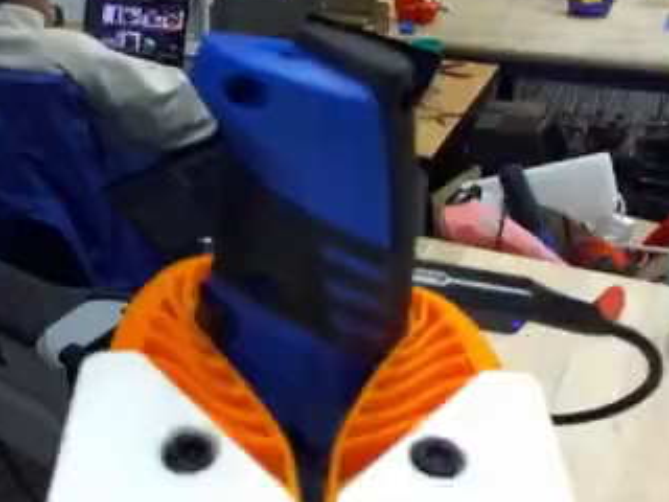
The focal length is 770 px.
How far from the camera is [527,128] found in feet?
8.908

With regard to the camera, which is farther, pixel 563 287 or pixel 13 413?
pixel 563 287

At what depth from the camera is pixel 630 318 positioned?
0.776 metres

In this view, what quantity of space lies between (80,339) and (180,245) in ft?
1.842

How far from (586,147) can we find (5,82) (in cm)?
209.6

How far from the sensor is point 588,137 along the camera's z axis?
9.364ft

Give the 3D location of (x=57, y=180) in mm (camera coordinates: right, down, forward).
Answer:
(-572, -145, 1547)

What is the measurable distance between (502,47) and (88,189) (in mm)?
1168

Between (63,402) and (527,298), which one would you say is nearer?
(527,298)

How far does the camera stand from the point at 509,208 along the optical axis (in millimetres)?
1092

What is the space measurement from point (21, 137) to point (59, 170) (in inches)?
3.85

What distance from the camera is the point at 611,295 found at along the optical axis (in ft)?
2.598

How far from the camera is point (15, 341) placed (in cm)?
42.2

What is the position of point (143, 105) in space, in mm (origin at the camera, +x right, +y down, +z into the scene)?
(-389, -296, 1533)

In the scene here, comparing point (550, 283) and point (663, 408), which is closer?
point (663, 408)

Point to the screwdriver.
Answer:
(310,243)

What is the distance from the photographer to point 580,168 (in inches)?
42.66

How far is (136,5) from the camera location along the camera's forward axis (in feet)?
6.227
